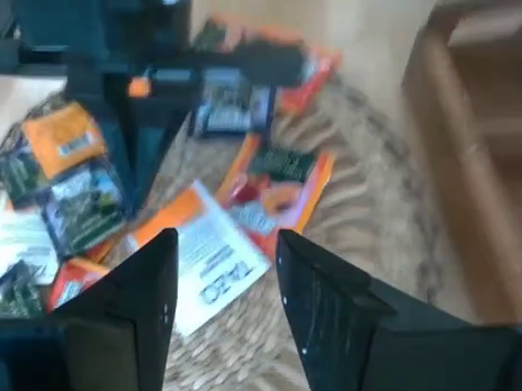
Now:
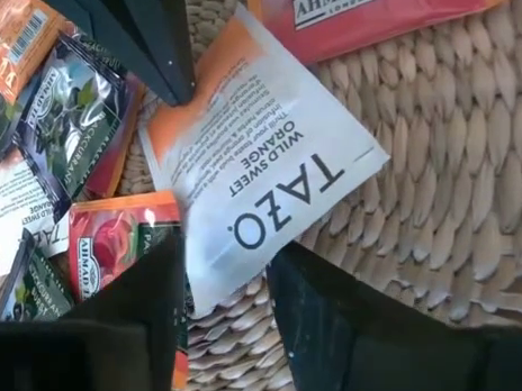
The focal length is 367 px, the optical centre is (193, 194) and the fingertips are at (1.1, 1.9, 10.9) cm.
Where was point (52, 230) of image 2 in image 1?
[40, 267]
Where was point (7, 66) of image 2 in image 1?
[53, 154]
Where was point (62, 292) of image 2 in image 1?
[38, 310]
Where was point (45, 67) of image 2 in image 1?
[80, 168]
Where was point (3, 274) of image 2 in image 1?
out of view
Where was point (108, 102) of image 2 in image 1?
[120, 210]
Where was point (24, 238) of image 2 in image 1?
[17, 266]
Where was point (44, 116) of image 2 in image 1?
[71, 197]
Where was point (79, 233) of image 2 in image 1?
[70, 277]
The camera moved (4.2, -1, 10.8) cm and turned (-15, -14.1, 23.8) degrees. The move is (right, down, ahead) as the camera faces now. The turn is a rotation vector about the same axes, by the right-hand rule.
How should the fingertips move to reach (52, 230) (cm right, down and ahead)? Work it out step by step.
Same point in image 1: (40, 267)
Lens distortion: small
Corrected for the turn = (40, 267) rotated by (15, 14.1, -23.8) degrees = (158, 203)
Parallax in x = 158 − 52 = 106 px
Pixels from centre = 158 − 193 = -35 px
Depth = (focal length × move right − pixels from centre × move ahead) / parallax = (367 × 4.2 − (-35) × 10.8) / 106 = (1541.4 − (-378)) / 106 = 1919.4 / 106 = 18.1 cm
Right of the camera = (x − centre x) × depth / focal length = (52 − 193) × 18.1 / 367 = -7.0 cm
Down from the camera = (y − centre y) × depth / focal length = (230 − 194) × 18.1 / 367 = 1.8 cm
From the fingertips = (right, down, depth) − fingertips = (-7.0, 1.8, 18.1) − (1.1, 1.9, 10.9) = (-8.1, -0.1, 7.2) cm
Between the fingers? no
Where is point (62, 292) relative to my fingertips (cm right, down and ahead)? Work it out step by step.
Same point in image 1: (38, 310)
Lens distortion: small
Corrected for the turn = (38, 310) rotated by (15, 14.1, -23.8) degrees = (174, 238)
Parallax in x = 174 − 62 = 112 px
Pixels from centre = 174 − 193 = -19 px
Depth = (focal length × move right − pixels from centre × move ahead) / parallax = (367 × 4.2 − (-19) × 10.8) / 112 = (1541.4 − (-205.2)) / 112 = 1746.6 / 112 = 15.6 cm
Right of the camera = (x − centre x) × depth / focal length = (62 − 193) × 15.6 / 367 = -5.6 cm
Down from the camera = (y − centre y) × depth / focal length = (292 − 194) × 15.6 / 367 = 4.2 cm
From the fingertips = (right, down, depth) − fingertips = (-5.6, 4.2, 15.6) − (1.1, 1.9, 10.9) = (-6.7, 2.3, 4.7) cm
Between the fingers? no
